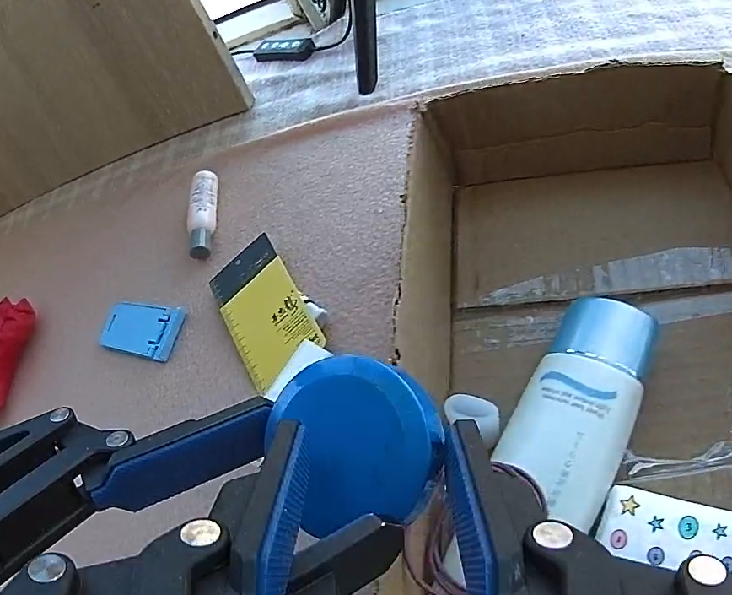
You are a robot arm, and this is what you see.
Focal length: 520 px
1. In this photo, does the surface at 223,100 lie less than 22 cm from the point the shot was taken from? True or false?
False
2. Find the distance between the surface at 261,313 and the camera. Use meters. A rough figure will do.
0.29
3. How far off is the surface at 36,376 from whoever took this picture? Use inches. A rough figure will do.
15
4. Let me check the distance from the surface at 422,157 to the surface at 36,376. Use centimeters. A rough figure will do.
35
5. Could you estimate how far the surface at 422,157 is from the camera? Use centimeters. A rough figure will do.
24
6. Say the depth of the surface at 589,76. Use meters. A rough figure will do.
0.22
